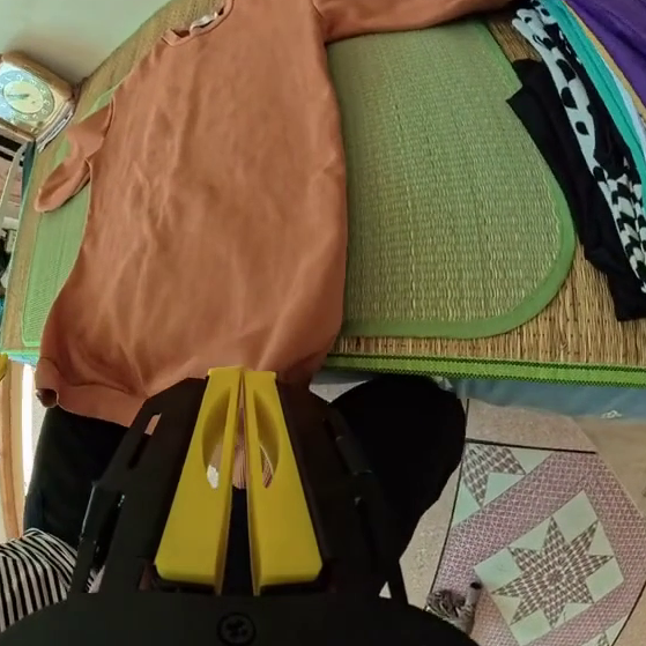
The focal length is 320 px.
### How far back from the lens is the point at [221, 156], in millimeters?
It's 408 millimeters away.

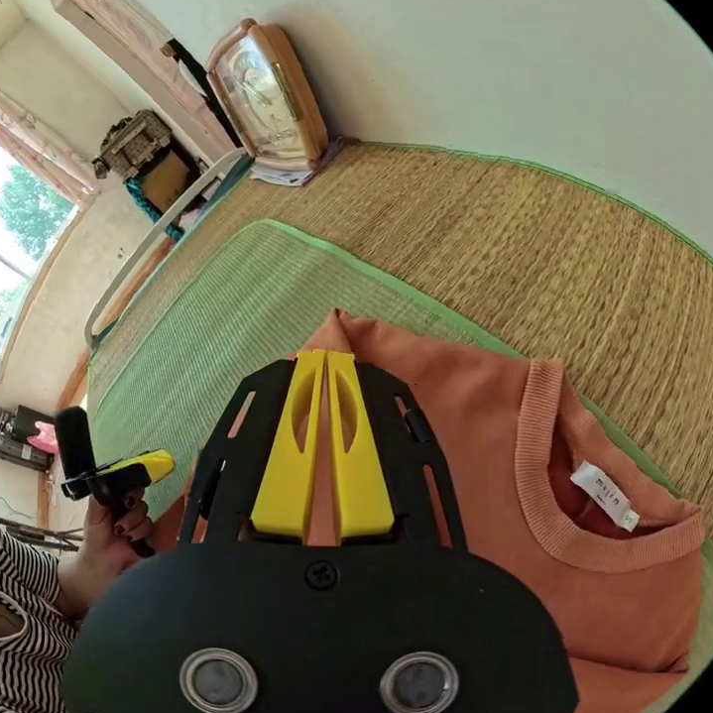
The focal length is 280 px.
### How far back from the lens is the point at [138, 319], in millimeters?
It's 646 millimeters away.

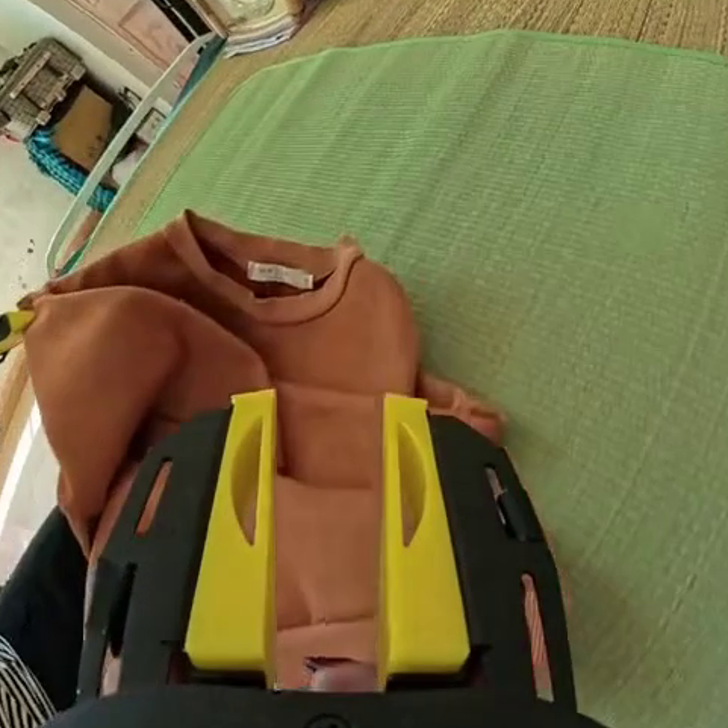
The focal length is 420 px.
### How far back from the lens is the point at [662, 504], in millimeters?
It's 228 millimeters away.

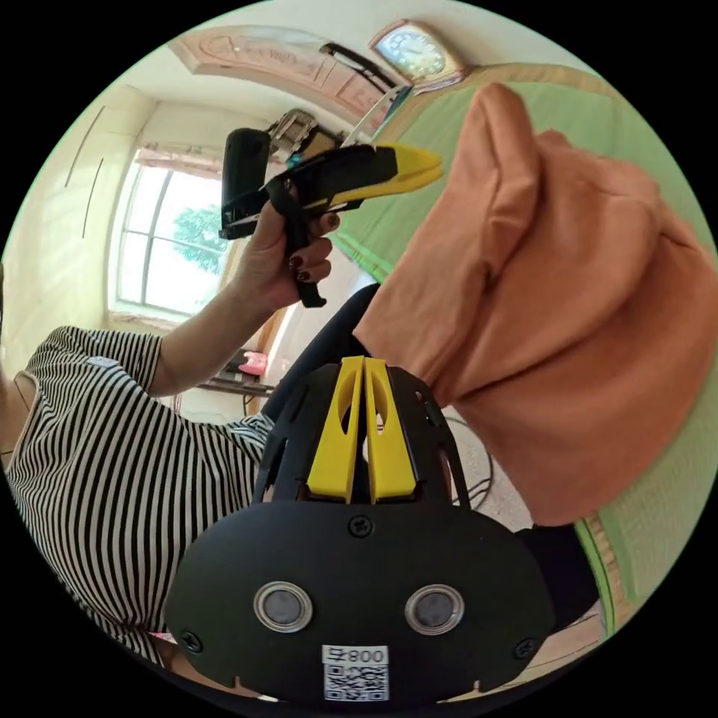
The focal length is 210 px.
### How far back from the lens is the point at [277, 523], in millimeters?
It's 44 millimeters away.

